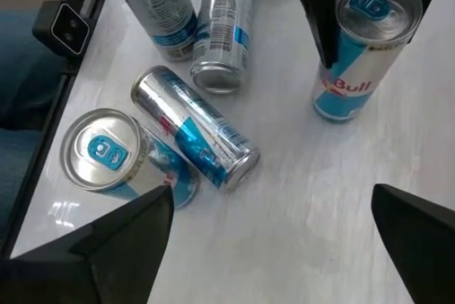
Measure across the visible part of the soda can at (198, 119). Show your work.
Physical span ≈ 4.8 cm
Edges: (176, 144), (211, 106)
Span in the image = √((211 - 176)² + (144 - 106)²) = 52 px
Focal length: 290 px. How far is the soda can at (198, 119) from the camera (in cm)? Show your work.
Depth = focal length · physical span / span in the image = 290 · 4.8 / 52 = 26.8 cm
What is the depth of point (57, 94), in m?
0.347
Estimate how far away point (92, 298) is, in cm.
6.0
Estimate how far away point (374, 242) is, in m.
0.266
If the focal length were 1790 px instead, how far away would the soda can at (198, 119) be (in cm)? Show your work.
Depth = focal length · physical span / span in the image = 1790 · 4.8 / 52 = 165.2 cm
